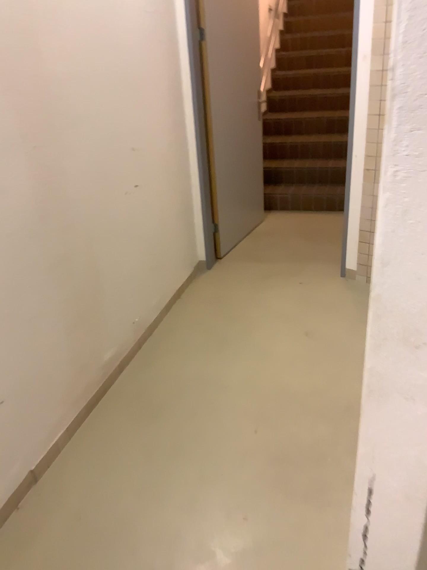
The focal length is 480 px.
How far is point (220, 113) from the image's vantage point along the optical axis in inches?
131

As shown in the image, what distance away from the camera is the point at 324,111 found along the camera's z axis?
181 inches

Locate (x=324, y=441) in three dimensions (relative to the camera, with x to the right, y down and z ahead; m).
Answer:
(0.44, 0.63, 1.85)

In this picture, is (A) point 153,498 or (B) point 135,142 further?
(B) point 135,142

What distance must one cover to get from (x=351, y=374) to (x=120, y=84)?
5.63ft

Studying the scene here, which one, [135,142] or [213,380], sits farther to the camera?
[135,142]

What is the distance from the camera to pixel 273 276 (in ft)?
10.6

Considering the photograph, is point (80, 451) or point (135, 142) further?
point (135, 142)

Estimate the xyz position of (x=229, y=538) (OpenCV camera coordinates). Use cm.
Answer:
(5, 82, 151)

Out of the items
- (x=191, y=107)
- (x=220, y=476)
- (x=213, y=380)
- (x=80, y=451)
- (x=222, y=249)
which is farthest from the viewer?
(x=222, y=249)

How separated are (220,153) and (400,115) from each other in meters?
2.94

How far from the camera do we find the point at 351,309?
2.75m

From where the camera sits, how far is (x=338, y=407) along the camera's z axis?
2008mm

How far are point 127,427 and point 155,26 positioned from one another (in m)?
2.04

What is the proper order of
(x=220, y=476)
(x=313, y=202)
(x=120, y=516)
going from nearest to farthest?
(x=120, y=516) → (x=220, y=476) → (x=313, y=202)

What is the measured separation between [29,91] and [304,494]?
167 cm

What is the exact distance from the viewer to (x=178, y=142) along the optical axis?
2973mm

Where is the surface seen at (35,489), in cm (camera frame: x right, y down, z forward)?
(-65, 77, 175)

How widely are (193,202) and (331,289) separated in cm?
109

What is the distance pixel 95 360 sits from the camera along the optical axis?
217 cm

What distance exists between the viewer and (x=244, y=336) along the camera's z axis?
102 inches

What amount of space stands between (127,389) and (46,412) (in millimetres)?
481

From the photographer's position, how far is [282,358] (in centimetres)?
237
